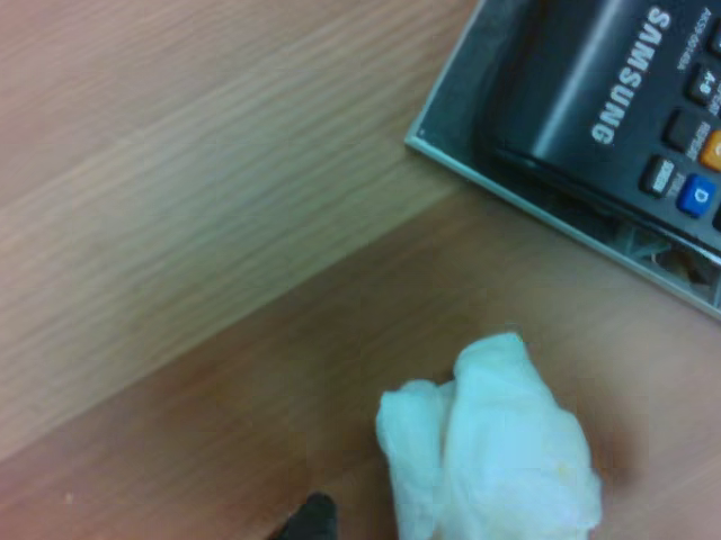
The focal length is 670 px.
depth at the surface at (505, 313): 5.9 in.
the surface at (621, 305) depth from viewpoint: 5.9 in.
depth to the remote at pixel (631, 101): 5.0 in.
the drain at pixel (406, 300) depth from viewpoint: Not in view.
